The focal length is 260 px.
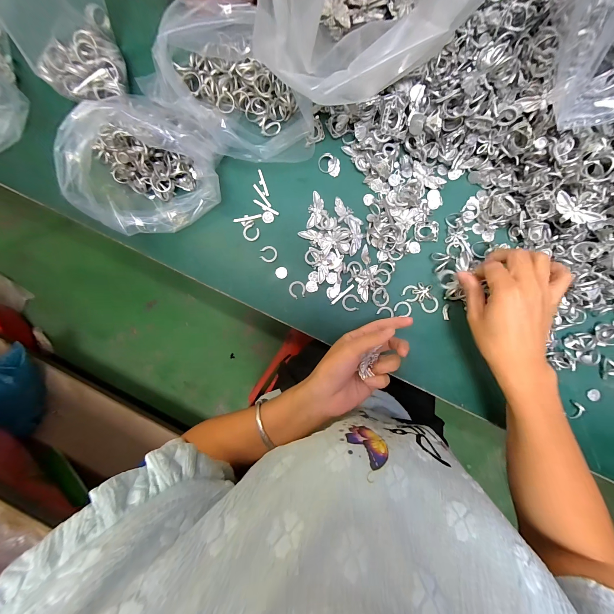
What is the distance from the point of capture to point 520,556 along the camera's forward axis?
18.1 cm

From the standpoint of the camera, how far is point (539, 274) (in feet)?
0.821

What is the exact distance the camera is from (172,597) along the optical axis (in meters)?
0.136

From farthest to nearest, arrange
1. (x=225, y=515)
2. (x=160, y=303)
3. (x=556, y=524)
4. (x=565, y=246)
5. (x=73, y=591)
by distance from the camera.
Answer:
1. (x=160, y=303)
2. (x=565, y=246)
3. (x=556, y=524)
4. (x=225, y=515)
5. (x=73, y=591)

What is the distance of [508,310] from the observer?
0.786 feet

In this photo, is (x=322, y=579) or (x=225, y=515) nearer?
(x=322, y=579)

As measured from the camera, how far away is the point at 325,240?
0.336 meters

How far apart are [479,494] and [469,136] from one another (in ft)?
1.219

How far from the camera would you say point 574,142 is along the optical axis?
0.287 meters

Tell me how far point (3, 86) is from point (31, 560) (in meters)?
0.495

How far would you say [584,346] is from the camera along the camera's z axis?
325 mm

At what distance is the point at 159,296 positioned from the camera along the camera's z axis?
1044 millimetres

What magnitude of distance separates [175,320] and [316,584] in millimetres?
1069

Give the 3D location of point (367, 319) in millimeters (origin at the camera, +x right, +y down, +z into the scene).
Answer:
(79, 17, 340)

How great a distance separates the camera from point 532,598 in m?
0.165

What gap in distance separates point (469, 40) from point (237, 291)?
0.379 meters

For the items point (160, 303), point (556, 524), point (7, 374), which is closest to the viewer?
point (556, 524)

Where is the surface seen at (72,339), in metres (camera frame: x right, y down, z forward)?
(-0.881, 0.124, 0.978)

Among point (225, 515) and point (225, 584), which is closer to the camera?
point (225, 584)

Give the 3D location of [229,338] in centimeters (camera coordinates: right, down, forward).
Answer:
(-31.8, 12.7, 106.6)

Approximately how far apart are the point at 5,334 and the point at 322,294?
1059 mm
